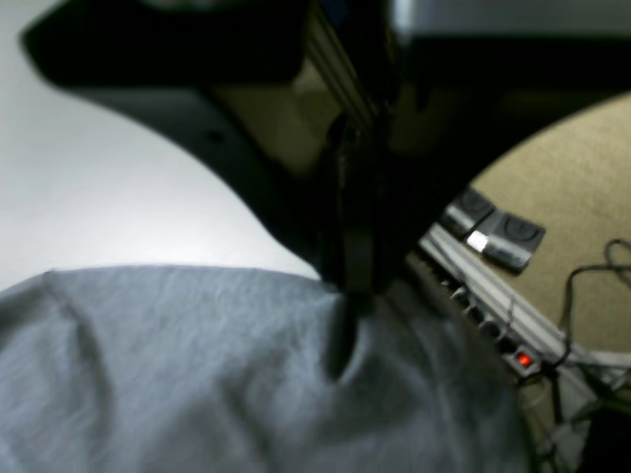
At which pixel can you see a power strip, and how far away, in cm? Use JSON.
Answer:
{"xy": [497, 328], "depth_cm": 71.1}

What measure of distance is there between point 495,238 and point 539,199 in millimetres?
146

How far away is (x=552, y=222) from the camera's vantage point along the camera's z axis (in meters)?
0.756

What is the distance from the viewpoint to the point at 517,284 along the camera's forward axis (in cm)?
74.8

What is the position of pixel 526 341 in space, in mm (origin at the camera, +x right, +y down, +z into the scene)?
(424, 213, 683)

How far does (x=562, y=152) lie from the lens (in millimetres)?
791

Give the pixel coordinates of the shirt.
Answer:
(188, 368)

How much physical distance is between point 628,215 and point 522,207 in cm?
19.8

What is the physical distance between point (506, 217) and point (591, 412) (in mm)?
402

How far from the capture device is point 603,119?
2.535 ft

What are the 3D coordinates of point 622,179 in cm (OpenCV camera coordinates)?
(66.6, -12.4, 72.1)

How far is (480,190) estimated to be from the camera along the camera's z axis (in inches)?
33.25

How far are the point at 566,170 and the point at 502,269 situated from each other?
27.5 cm

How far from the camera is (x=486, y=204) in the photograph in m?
0.797

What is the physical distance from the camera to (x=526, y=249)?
28.93 inches

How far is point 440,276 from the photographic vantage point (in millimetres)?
792
